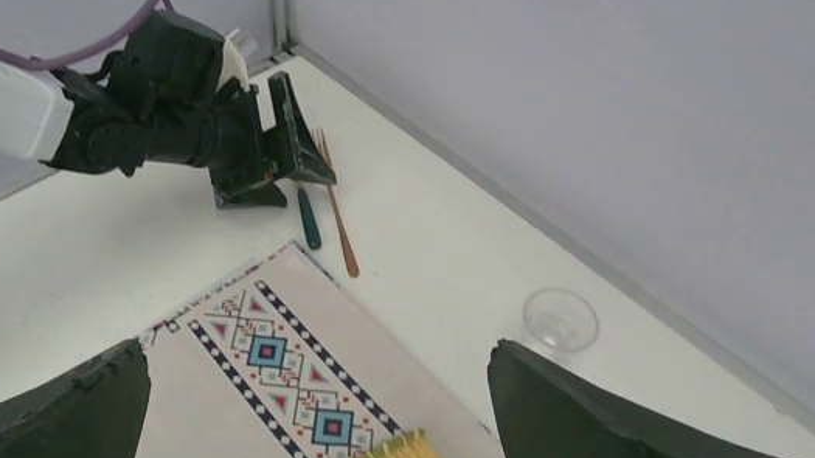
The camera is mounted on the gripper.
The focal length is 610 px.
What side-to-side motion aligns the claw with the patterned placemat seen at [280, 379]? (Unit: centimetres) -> It comes to 4.0 cm to the left.
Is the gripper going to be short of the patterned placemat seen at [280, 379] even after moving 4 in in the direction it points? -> yes
